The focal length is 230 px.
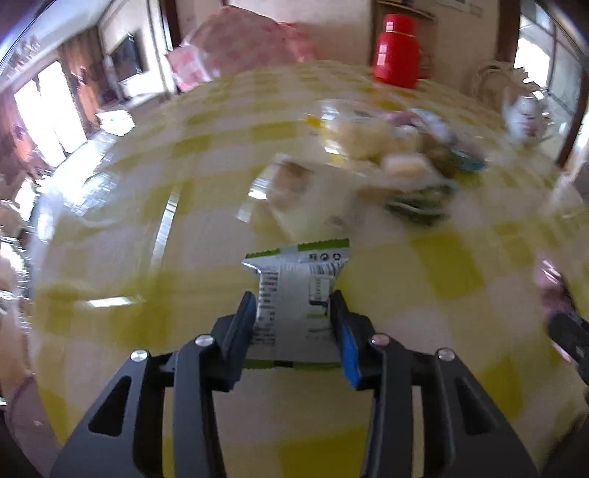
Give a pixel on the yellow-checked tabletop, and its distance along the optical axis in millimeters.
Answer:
(441,268), 136 millimeters

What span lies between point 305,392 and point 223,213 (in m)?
0.139

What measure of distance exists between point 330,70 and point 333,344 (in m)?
0.768

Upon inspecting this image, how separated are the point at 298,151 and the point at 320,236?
134 millimetres

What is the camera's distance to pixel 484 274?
13.0cm

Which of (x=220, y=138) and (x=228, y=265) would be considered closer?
(x=228, y=265)

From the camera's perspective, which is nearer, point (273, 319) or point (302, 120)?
point (273, 319)

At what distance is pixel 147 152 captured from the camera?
257mm

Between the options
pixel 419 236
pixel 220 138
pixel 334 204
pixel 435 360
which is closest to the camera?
pixel 435 360

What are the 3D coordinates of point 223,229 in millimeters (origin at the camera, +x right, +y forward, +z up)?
(-52, 161, 9)

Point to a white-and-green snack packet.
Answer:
(294, 298)

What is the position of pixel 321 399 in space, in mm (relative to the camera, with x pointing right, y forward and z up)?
(14, 93, -79)

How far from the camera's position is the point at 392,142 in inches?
7.86

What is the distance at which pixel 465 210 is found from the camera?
17.2 centimetres

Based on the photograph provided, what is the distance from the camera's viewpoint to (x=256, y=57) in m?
0.806

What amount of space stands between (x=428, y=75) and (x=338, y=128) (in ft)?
4.515

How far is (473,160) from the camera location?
0.197m

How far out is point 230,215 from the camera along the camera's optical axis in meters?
0.171

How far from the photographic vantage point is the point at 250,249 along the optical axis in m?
0.150
